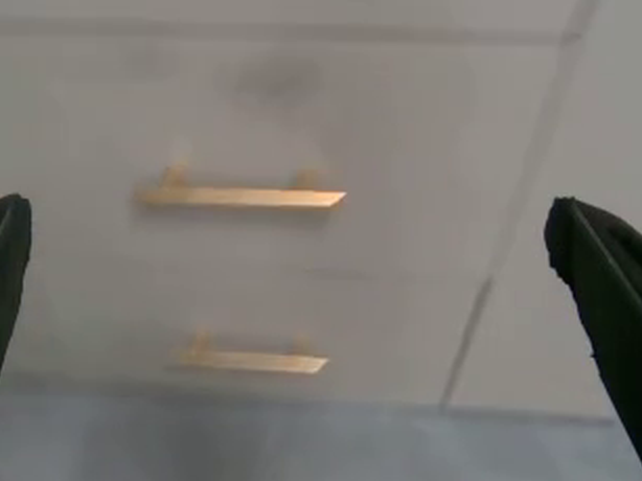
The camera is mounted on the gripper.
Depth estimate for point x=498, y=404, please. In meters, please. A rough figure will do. 0.76 meters
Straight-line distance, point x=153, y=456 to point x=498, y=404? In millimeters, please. 385 millimeters
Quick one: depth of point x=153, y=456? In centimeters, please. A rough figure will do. 77 centimeters
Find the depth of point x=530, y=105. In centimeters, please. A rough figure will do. 45 centimeters
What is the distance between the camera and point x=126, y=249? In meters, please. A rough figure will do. 0.57 meters
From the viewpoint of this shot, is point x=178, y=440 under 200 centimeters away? yes
